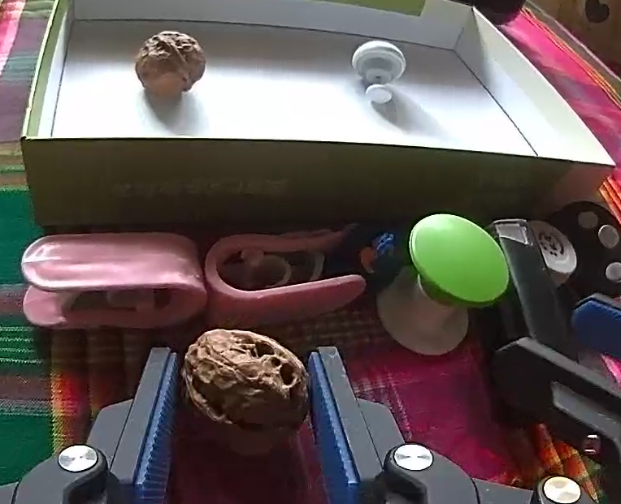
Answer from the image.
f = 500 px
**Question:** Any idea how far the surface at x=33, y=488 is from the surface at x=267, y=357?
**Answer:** 57 mm

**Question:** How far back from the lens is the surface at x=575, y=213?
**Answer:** 200 mm

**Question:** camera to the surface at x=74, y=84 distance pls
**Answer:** 184 mm

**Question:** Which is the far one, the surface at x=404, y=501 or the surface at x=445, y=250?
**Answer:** the surface at x=445, y=250

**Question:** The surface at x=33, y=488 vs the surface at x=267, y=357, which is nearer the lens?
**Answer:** the surface at x=33, y=488

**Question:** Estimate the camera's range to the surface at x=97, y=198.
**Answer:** 136 mm

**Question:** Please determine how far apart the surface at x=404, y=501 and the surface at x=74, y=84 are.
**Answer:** 194 mm

